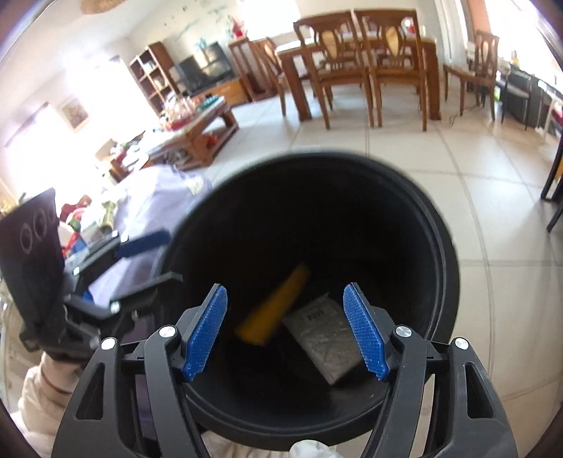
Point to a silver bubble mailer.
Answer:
(324, 338)

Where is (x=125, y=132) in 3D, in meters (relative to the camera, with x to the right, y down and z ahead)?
(-3.001, -1.987, 3.025)

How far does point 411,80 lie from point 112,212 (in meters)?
1.940

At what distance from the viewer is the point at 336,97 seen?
2131 millimetres

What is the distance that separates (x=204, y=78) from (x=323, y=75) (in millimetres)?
2654

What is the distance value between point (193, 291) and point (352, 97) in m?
2.579

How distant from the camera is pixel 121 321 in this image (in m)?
0.105

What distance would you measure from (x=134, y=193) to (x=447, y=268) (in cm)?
53.4

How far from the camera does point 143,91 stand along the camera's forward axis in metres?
3.057

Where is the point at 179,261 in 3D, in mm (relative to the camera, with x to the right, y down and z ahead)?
(-110, 27, 215)

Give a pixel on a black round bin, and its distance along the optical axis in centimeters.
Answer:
(447, 268), 11.9 centimeters

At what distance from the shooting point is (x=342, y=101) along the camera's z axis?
2007mm

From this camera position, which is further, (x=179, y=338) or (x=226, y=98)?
(x=226, y=98)

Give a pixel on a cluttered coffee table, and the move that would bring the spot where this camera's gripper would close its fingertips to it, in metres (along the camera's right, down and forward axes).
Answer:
(189, 137), offset (-0.840, -0.932, 1.587)

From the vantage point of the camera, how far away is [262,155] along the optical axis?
1763mm

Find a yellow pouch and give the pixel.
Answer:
(274, 310)

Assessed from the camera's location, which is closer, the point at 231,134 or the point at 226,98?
the point at 231,134

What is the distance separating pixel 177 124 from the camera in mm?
1790

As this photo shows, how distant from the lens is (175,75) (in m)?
2.863

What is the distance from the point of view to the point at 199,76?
286.7 cm

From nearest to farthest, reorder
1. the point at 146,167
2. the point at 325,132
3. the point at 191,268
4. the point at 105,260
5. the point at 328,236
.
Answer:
the point at 105,260, the point at 191,268, the point at 328,236, the point at 146,167, the point at 325,132
